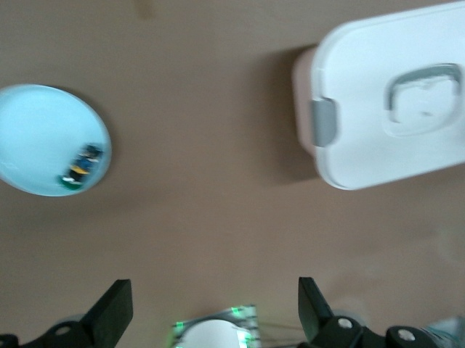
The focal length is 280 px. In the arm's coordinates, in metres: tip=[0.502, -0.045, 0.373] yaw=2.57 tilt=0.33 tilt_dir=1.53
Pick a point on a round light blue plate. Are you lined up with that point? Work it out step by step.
Round light blue plate: at (47, 125)
Where the gripper would land: (191, 136)
Offset right in the image ≈ -0.236 m
Offset up in the image ≈ 0.036 m
Image right, in the arm's axes = (cos(yaw), sin(yaw)) = (cos(2.57), sin(2.57)) = (-0.841, 0.541)
Image up, in the arm's axes = (-sin(yaw), cos(yaw)) = (-0.541, -0.841)
Move = offset right × image right + offset up × image up = -0.236 × (-0.841, 0.541) + 0.036 × (-0.541, -0.841) = (0.179, -0.158) m
Target = tip + move = (0.502, -0.045) + (0.179, -0.158) = (0.681, -0.203) m
Length of the move = √(0.179² + (-0.158)²) = 0.239 m
Lined up (within 0.02 m)? 0.239 ≥ 0.02, so no
